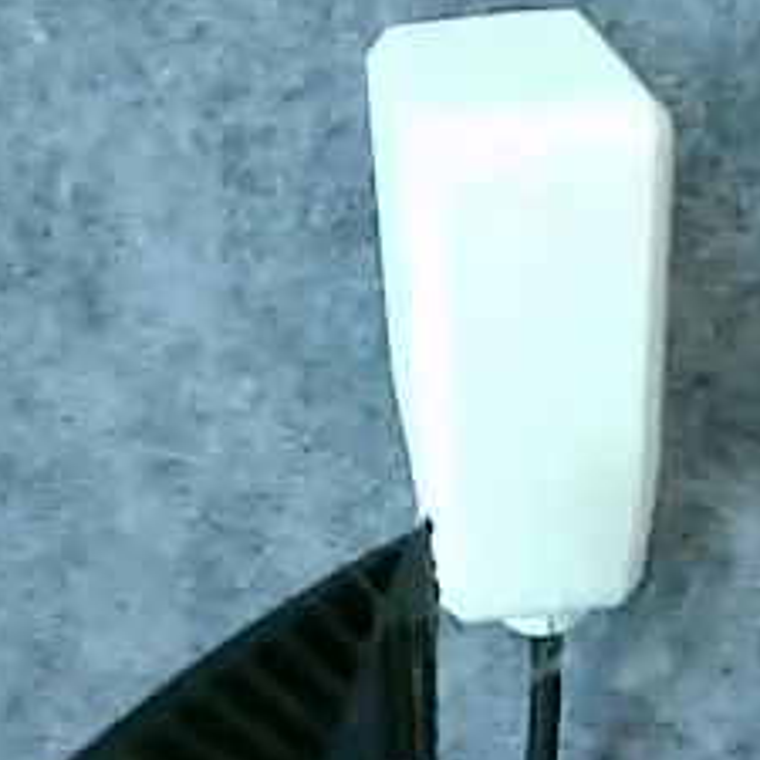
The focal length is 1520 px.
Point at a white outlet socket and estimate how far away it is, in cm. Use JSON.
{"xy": [521, 285], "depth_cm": 11.7}
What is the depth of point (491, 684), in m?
0.17
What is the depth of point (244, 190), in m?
0.15
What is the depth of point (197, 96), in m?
0.15
